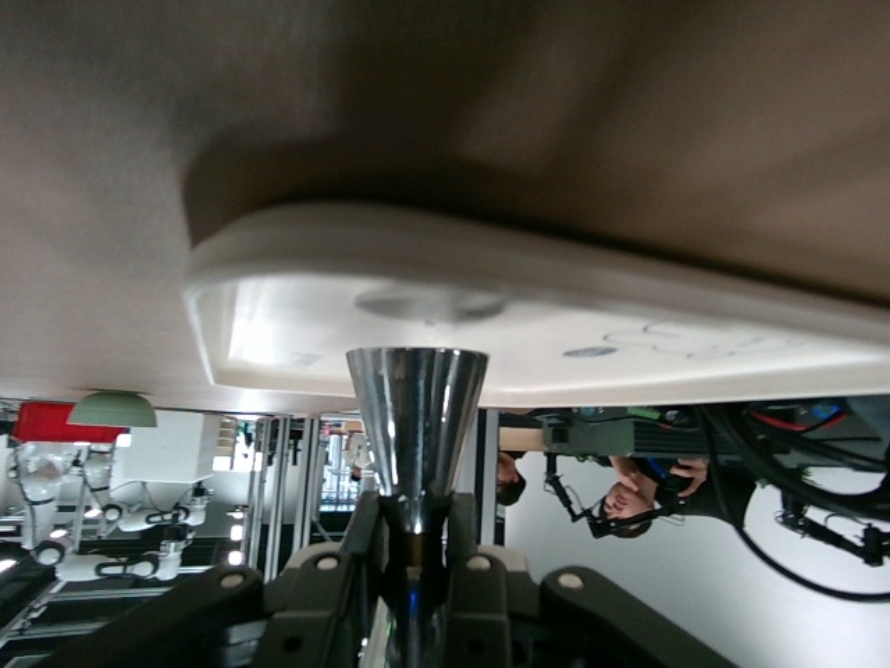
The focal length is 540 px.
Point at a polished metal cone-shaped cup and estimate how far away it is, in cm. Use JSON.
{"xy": [419, 393], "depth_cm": 13.6}
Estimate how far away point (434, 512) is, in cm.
14.0
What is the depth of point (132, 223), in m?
0.103
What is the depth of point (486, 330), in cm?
13.9
